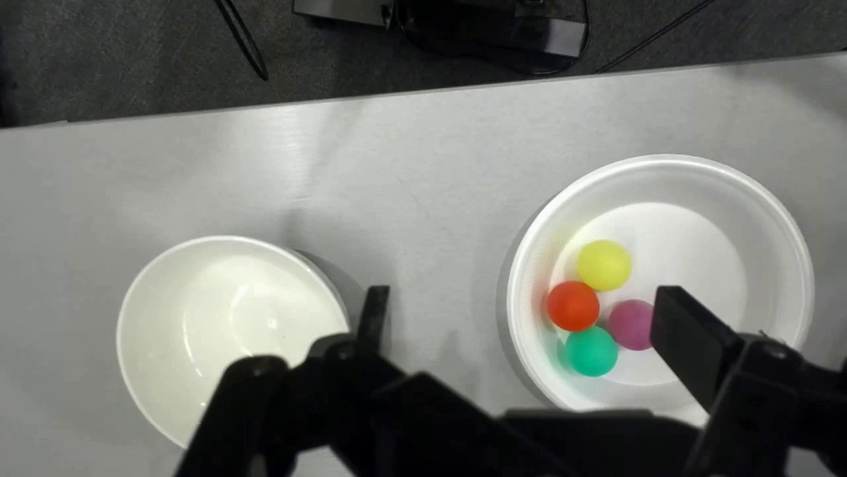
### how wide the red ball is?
0.039 m

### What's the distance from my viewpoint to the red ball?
0.361 m

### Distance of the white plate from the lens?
0.384 m

